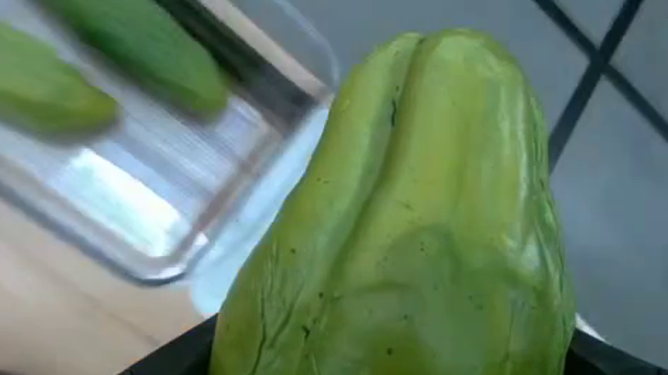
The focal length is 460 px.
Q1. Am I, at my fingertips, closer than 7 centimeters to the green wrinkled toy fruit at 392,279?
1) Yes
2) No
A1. 1

